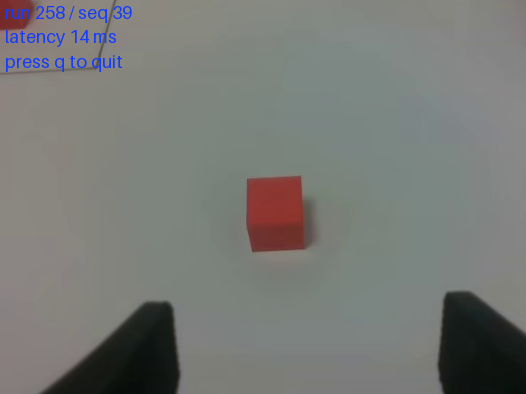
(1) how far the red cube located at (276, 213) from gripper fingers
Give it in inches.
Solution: 8.2
